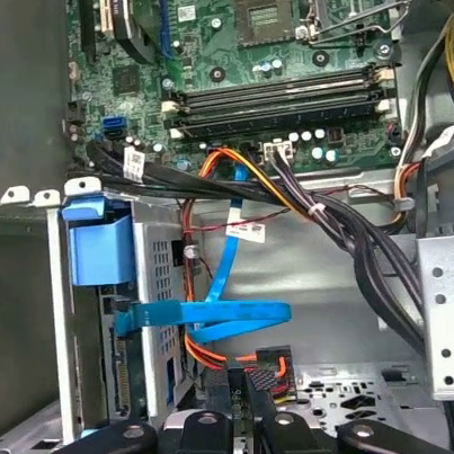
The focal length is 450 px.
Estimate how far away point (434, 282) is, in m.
0.17
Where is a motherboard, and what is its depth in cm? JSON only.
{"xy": [255, 50], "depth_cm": 32.7}
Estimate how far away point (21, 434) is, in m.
0.22
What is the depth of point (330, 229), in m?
0.25
